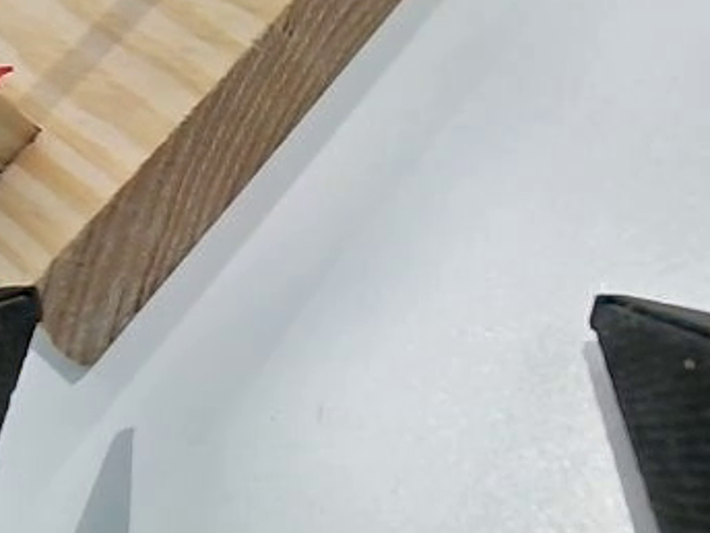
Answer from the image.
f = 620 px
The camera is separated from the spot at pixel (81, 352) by 13 cm.
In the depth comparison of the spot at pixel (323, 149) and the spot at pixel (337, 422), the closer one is the spot at pixel (337, 422).
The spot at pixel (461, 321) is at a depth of 11 cm.
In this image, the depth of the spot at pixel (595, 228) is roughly 12 cm.
